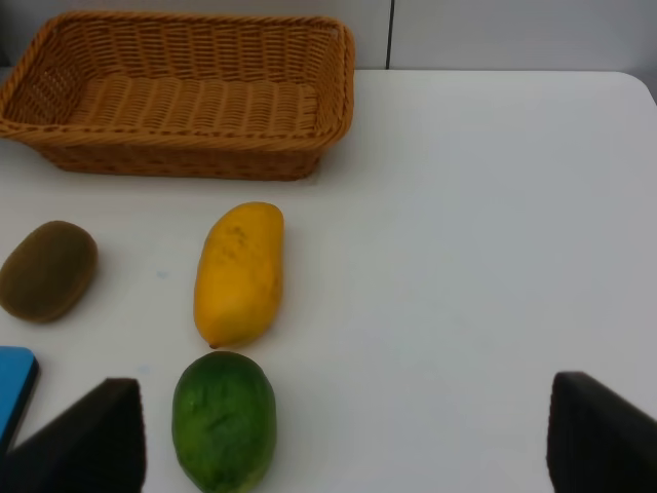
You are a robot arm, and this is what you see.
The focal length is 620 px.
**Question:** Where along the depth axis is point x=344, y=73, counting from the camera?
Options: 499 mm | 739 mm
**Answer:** 499 mm

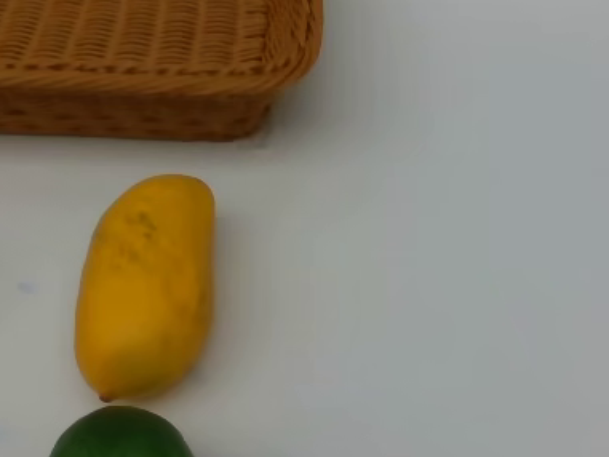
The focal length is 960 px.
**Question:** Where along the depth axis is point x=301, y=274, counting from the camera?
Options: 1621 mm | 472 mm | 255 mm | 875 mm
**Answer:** 472 mm

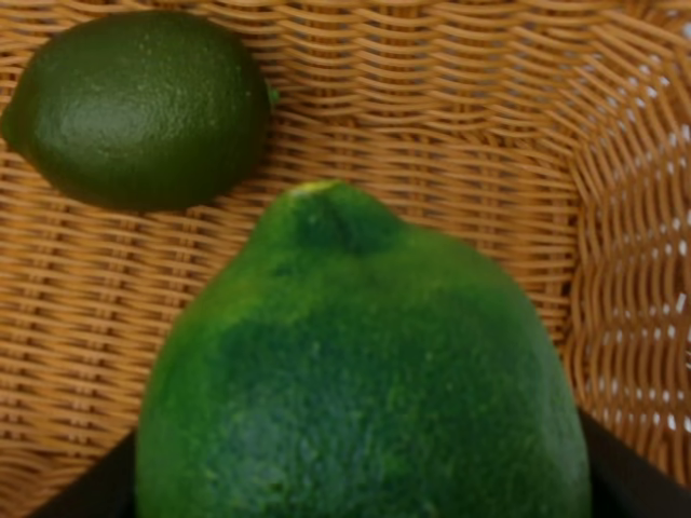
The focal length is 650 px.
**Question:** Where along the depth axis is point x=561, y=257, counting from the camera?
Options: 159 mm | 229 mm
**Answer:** 229 mm

